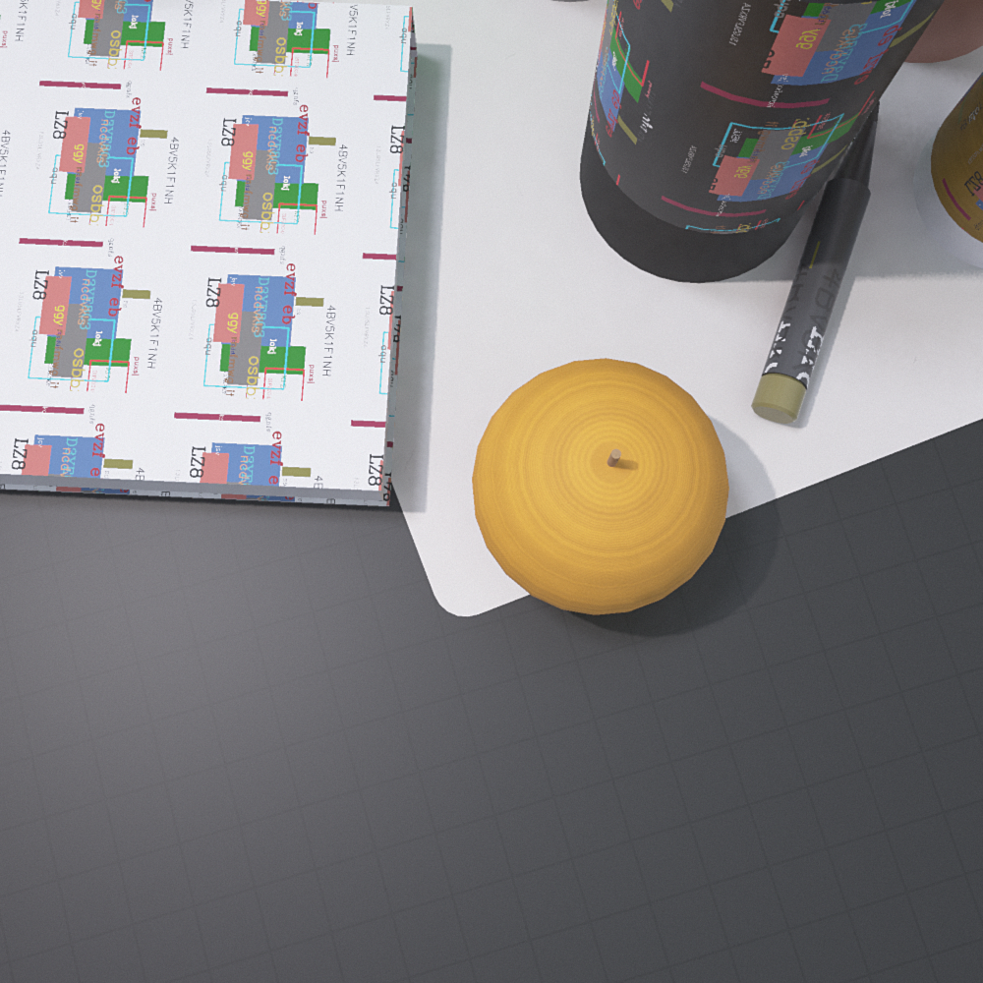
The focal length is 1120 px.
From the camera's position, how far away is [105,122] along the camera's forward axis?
34.6 centimetres

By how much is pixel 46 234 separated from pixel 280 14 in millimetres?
101

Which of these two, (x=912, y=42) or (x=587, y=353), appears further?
(x=587, y=353)

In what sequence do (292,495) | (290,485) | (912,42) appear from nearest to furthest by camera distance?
(912,42), (290,485), (292,495)

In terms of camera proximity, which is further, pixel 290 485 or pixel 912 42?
pixel 290 485

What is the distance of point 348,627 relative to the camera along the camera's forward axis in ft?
1.134

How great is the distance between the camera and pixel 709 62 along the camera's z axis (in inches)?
9.75

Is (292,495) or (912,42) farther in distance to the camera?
(292,495)

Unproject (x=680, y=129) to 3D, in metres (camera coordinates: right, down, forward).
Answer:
(0.047, -0.090, 0.278)

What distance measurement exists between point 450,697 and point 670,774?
2.78 inches

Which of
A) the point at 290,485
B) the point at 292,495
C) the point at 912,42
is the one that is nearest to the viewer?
the point at 912,42

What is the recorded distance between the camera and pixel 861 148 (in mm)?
362

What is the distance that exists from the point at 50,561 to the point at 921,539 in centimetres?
27.3

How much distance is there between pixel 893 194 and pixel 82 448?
27.2 centimetres

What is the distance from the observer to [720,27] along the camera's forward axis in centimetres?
23.5

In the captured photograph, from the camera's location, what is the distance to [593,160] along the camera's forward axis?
340 mm

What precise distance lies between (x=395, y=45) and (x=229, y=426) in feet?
0.432

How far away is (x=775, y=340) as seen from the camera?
353 millimetres

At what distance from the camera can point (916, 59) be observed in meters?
0.378

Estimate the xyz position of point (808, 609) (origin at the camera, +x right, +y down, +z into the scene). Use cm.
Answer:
(9.9, 3.7, 34.7)

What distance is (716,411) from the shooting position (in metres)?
0.358

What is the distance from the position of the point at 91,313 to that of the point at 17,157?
0.185 feet

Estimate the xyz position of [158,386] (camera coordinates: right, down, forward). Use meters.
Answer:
(-0.099, -0.031, 0.330)
